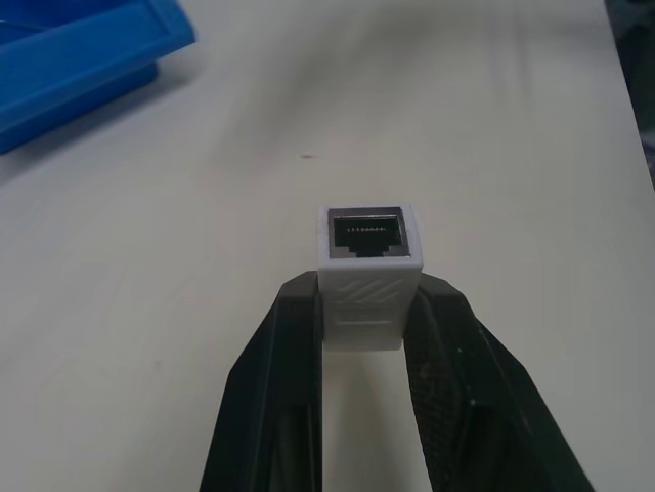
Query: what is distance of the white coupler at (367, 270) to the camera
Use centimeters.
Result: 7.8
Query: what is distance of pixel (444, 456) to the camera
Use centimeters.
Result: 6.6
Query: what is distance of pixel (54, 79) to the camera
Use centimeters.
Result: 18.1
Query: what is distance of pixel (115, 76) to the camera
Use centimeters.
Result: 19.8
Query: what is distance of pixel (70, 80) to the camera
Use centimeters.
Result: 18.5
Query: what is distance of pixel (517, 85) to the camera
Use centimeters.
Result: 23.9
